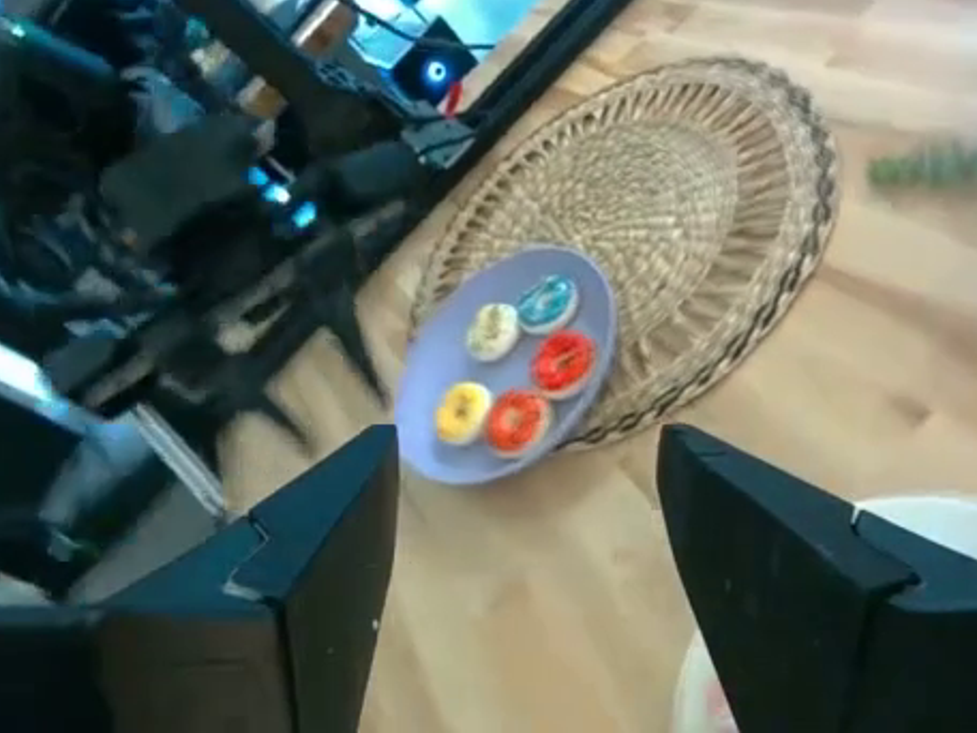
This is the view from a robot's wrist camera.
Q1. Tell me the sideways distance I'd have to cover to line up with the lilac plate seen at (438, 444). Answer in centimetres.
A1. Should be 4.1 centimetres left.

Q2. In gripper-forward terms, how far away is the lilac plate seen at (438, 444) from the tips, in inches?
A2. Estimated 14.6 inches.

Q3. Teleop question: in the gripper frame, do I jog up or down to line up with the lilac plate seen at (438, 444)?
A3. The gripper should go down.

